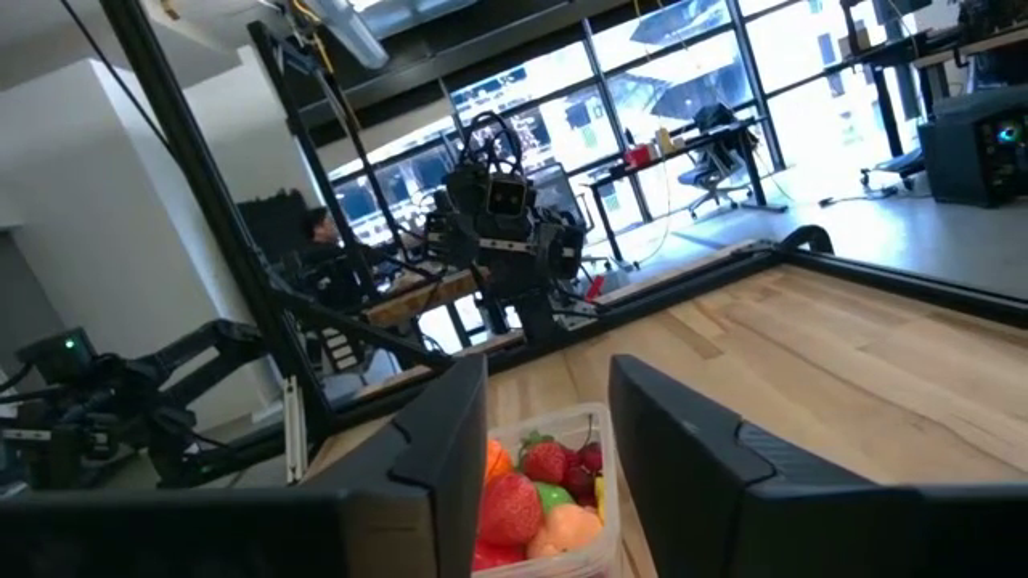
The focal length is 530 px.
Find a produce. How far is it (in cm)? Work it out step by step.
Position in the image: (511, 506)
Endpoints: (511, 472), (511, 545)
Apparent span = 545 − 472 = 73 px
Actual span ≈ 4.4 cm
Distance = focal length × actual span ÷ apparent span = 530 × 4.4 ÷ 73 = 31.9 cm
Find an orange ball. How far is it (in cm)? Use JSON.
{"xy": [498, 458], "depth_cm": 39.7}
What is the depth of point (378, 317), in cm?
181.4
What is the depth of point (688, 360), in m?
0.585
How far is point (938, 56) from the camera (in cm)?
277.6
